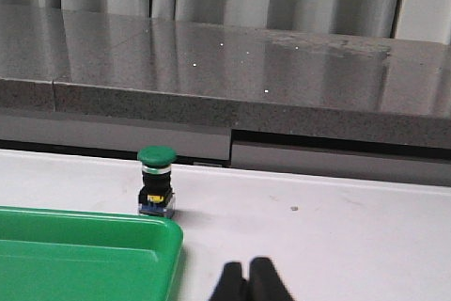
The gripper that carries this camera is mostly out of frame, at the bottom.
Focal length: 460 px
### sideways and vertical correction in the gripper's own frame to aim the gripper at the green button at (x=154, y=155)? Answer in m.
left 0.093 m; down 0.079 m

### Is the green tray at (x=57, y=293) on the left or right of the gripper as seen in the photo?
left

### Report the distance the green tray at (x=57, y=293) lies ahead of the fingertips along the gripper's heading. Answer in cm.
approx. 22.9 cm

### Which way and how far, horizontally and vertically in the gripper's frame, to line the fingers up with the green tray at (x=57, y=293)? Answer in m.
left 0.158 m; down 0.161 m

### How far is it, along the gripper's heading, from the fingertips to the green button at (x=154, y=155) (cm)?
approx. 34.2 cm

